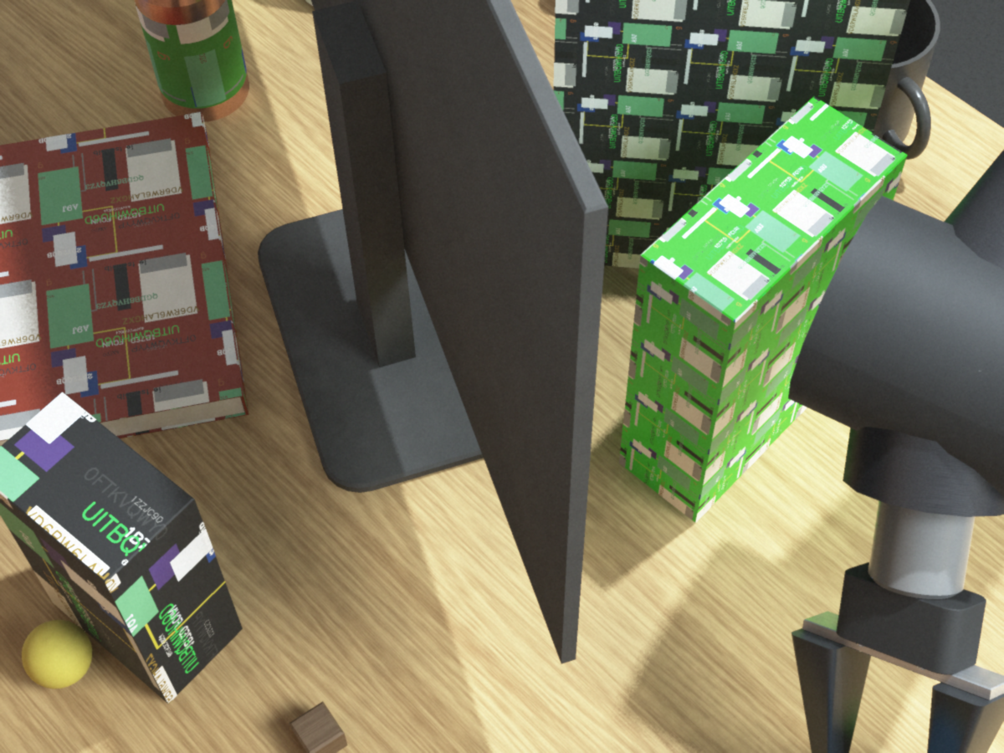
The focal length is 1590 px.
Any idea how far the block seen at (318, 731) is from the monitor seen at (484, 263), in mm? Tell me briefly.
331 mm or so.
Any idea how far the box seen at (743, 303) is from the surface at (123, 566), in mm? Tell me briefly.
340 mm or so.
Any idea how far the ball seen at (57, 654) is from the surface at (535, 16), in mm? Tell me briefly.
609 mm or so.
Any idea how far the surface at (154, 455) is from the surface at (189, 156), in mm? Tell me briefly.
230 mm or so.
Any idea how far the surface at (119, 20) is from the surface at (99, 181), in mm? Tell me briefly.
182 mm or so.
Depth estimate for the ball seen at (57, 654), please. Measure in mm. Tell me briefly.
913 mm.
The block seen at (318, 731) or the monitor seen at (484, 263): which one is farther away from the camera? Tell me briefly.
The block is further away.
